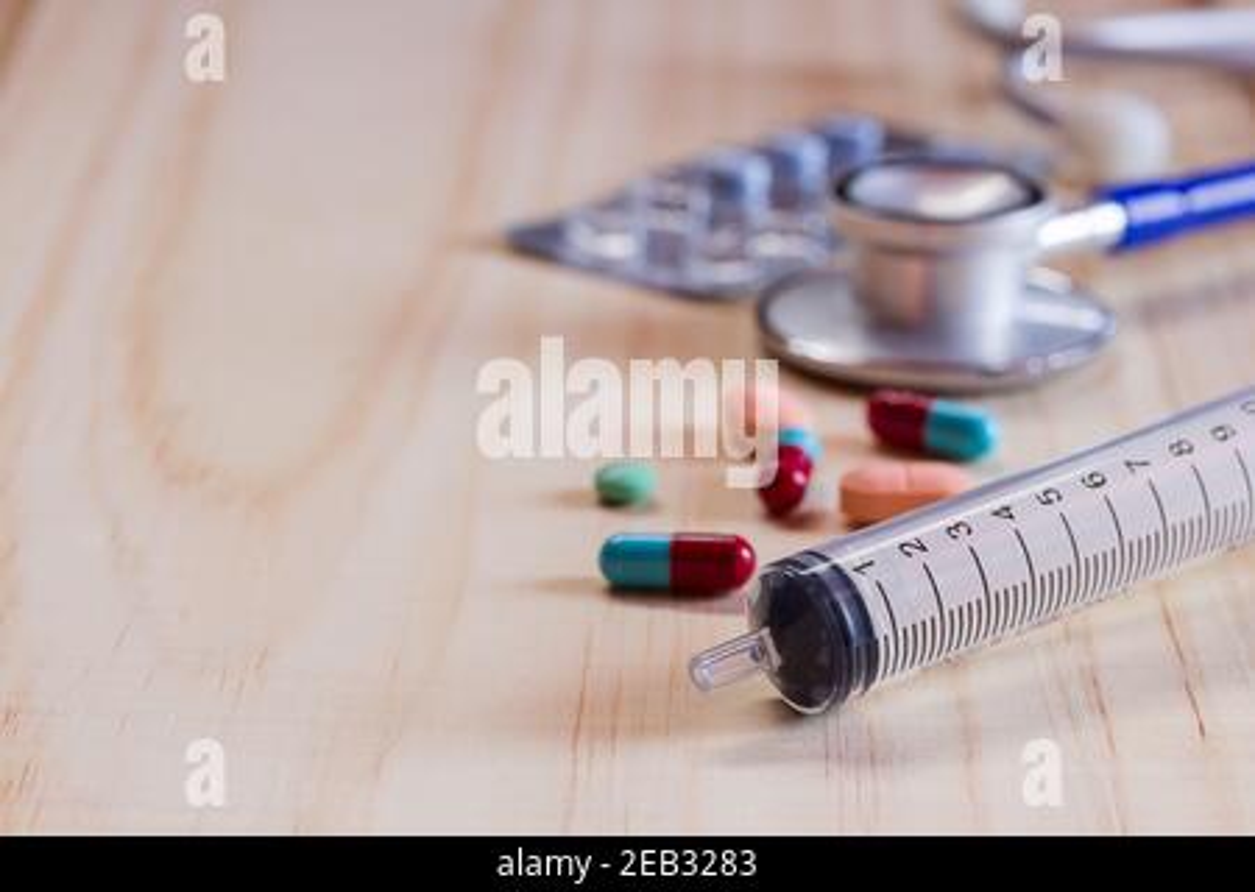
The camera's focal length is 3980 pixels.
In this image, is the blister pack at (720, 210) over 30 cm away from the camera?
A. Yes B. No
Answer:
A. Yes
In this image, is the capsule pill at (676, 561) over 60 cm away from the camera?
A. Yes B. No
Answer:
B. No
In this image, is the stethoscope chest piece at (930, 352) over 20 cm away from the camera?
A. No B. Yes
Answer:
B. Yes
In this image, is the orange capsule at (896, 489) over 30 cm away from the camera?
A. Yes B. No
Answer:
A. Yes
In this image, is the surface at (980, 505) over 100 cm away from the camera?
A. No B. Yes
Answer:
A. No
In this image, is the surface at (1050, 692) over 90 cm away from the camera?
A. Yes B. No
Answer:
B. No
